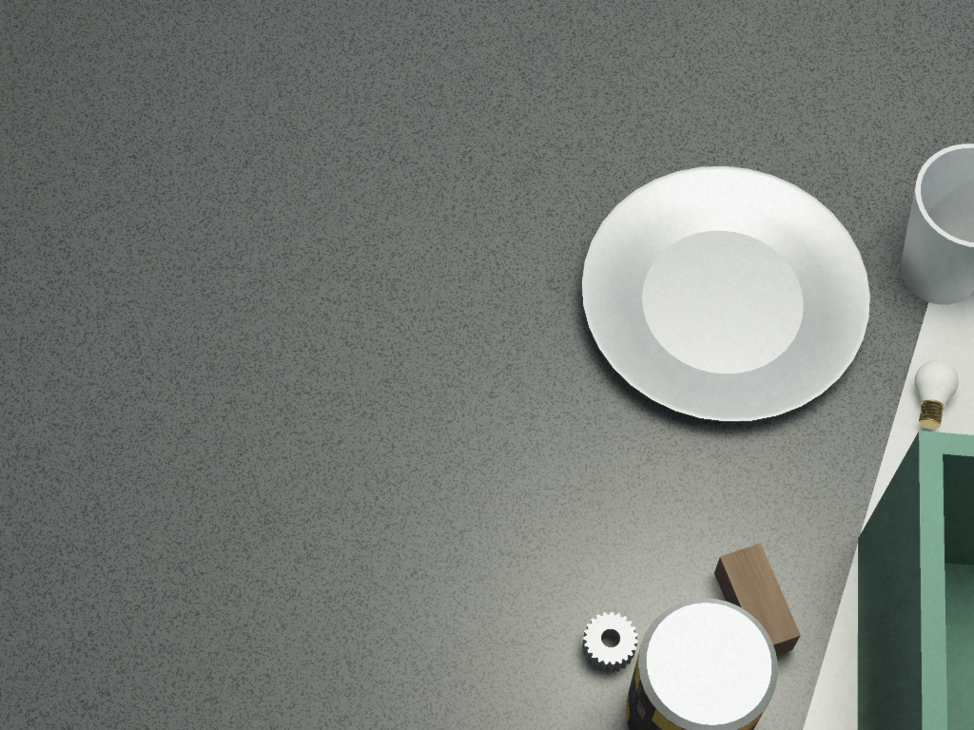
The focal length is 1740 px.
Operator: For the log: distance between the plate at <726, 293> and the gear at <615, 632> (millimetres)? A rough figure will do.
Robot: 244 mm
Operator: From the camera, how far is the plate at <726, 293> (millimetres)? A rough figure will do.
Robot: 1135 mm
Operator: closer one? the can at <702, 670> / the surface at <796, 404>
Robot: the can at <702, 670>
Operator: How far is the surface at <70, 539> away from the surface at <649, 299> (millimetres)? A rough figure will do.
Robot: 396 mm
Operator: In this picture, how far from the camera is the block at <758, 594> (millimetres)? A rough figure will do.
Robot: 1021 mm
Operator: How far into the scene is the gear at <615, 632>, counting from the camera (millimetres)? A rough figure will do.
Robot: 1029 mm
